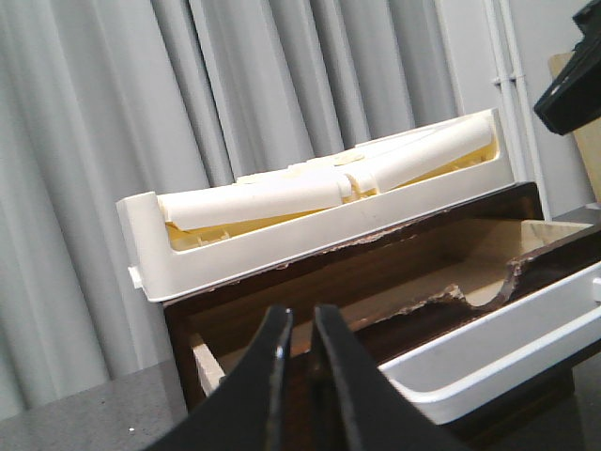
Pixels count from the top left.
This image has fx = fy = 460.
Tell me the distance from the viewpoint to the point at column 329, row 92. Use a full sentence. The distance from the camera to the point at column 329, row 92 is 94.2 centimetres.
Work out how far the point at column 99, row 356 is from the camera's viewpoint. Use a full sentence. From where the picture was taken, the point at column 99, row 356 is about 79.1 centimetres away.
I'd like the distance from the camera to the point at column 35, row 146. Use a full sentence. Relative to the camera, the point at column 35, row 146 sits at a depth of 75.8 centimetres.
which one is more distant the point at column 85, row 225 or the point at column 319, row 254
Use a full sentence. Between the point at column 85, row 225 and the point at column 319, row 254, the more distant from the lens is the point at column 85, row 225.
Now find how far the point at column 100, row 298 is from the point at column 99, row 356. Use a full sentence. In the real scene, the point at column 99, row 356 and the point at column 100, row 298 are separated by 9.7 centimetres, point to point.
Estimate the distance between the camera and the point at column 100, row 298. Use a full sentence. Looking through the camera, the point at column 100, row 298 is about 79.8 centimetres away.
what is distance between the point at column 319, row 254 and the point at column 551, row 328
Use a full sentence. The vector from the point at column 319, row 254 to the point at column 551, row 328 has a length of 15.1 centimetres.
